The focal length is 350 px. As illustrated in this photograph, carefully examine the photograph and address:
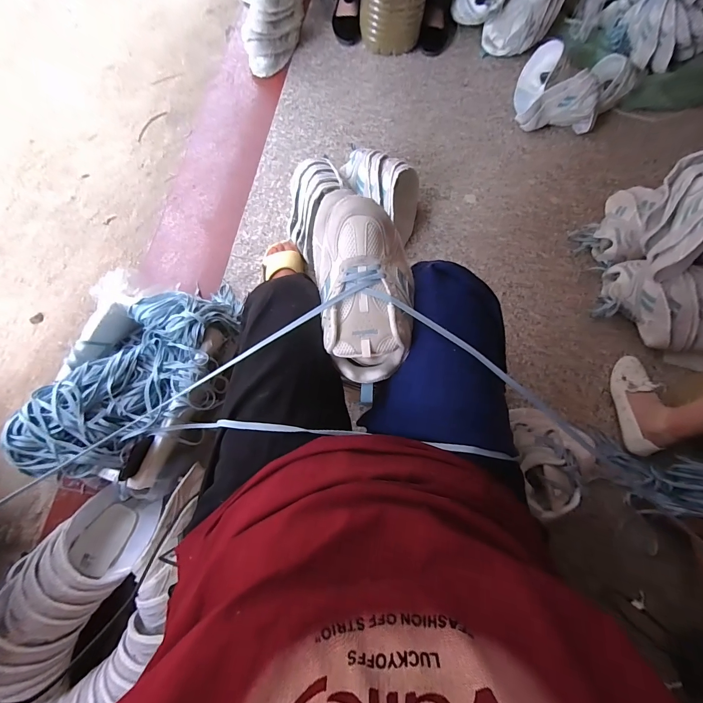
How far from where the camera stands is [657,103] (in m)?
1.095

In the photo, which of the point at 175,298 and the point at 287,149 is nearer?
the point at 175,298

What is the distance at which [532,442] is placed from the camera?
61.3 cm

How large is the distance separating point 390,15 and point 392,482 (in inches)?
51.10

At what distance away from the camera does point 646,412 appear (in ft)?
2.584

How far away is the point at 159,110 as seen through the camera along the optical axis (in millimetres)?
1078

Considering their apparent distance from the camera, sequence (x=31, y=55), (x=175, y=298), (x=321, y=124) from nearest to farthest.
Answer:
(x=175, y=298), (x=321, y=124), (x=31, y=55)

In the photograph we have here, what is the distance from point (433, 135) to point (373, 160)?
0.338m

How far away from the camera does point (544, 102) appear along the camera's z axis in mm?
992

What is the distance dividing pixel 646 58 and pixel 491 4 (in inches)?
20.78

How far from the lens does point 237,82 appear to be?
1.067 metres

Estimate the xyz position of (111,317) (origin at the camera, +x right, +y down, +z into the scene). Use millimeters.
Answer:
(-509, -73, 740)

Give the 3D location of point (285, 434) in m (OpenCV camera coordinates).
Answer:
(-0.075, 0.094, 0.392)

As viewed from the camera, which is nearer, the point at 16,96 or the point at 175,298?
the point at 175,298

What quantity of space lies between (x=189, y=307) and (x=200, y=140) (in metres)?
0.629

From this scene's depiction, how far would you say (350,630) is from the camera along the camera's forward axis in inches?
7.87

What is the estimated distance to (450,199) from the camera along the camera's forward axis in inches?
39.69

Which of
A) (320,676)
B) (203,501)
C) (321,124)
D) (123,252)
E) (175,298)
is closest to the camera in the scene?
(320,676)

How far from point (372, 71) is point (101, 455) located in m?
1.274

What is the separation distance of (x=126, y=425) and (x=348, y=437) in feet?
1.714

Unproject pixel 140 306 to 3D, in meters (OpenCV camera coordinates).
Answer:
(-0.438, -0.094, 0.727)

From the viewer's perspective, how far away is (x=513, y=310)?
3.012ft

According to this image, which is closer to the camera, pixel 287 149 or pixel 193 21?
pixel 287 149
